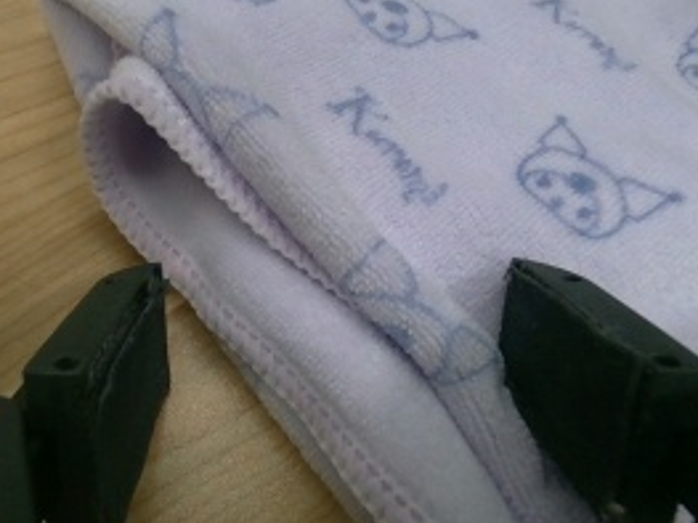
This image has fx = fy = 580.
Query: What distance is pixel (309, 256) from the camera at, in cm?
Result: ~9.2 centimeters
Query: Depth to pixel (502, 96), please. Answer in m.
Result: ~0.109 meters
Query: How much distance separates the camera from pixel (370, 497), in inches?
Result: ~3.1 inches
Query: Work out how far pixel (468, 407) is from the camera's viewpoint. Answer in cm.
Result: ~8.1 centimeters
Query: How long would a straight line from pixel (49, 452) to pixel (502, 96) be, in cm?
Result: ~9.3 centimeters
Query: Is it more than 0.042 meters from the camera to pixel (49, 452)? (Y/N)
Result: Y
